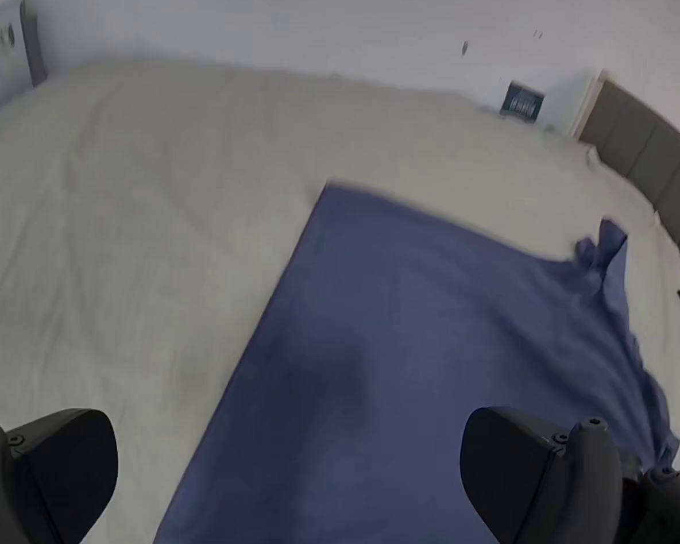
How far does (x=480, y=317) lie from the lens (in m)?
0.360

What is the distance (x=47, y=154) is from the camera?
1.253 feet

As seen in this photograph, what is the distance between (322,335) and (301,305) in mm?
38

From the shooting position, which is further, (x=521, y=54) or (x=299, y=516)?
(x=521, y=54)

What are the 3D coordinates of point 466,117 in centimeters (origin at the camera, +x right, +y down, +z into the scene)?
(37.6, -43.3, 83.3)

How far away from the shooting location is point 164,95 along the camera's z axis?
0.588 m

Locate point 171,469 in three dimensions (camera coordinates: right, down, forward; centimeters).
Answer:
(-12.3, 15.6, 19.9)

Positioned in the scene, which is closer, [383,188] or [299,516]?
[299,516]

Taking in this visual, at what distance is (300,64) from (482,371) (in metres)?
1.033

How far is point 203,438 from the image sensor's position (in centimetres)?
22.2

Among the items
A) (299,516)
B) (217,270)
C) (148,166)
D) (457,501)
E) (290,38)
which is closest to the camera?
(299,516)

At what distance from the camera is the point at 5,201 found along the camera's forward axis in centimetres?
29.9

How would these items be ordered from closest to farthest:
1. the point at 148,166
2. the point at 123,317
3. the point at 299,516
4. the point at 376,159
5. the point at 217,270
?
the point at 299,516, the point at 123,317, the point at 217,270, the point at 148,166, the point at 376,159

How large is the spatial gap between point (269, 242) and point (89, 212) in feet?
0.810

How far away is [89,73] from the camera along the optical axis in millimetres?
663

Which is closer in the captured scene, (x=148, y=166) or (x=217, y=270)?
(x=217, y=270)

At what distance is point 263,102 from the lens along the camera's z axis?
62.7 cm

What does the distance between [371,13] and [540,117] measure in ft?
2.578

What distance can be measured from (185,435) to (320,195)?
0.332 meters

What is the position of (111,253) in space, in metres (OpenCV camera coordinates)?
(-0.255, -0.018, 0.305)

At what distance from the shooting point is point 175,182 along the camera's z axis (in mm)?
399

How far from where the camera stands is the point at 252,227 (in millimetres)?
377

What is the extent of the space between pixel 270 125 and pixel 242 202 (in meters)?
0.238
